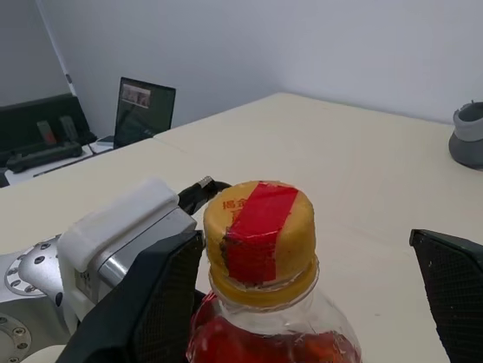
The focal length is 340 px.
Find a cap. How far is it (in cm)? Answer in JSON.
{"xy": [258, 221], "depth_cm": 8.1}
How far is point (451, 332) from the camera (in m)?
0.081
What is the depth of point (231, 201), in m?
0.085
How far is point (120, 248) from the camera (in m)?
0.126
